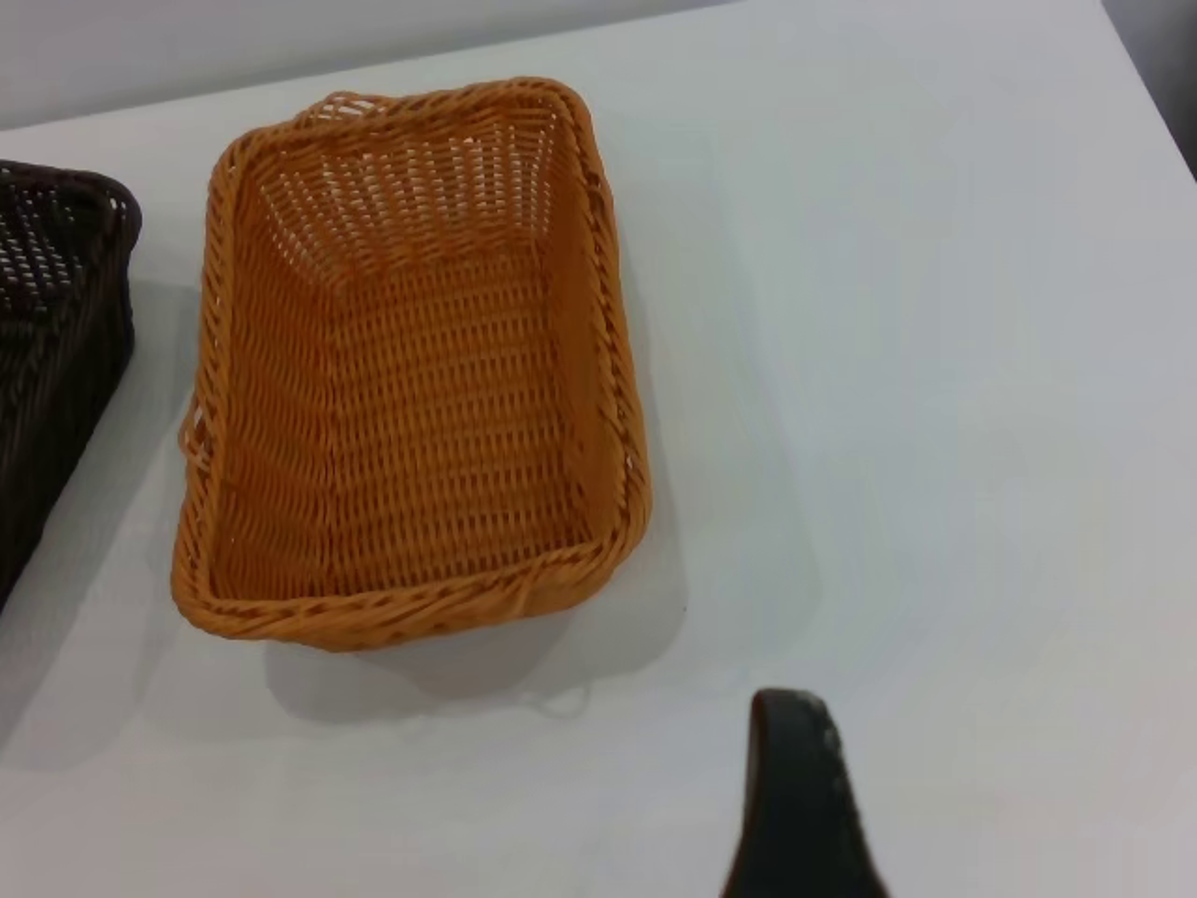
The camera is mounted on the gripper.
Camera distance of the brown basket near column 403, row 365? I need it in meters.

about 0.588 meters

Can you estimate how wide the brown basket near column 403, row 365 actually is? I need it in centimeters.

about 19.3 centimeters

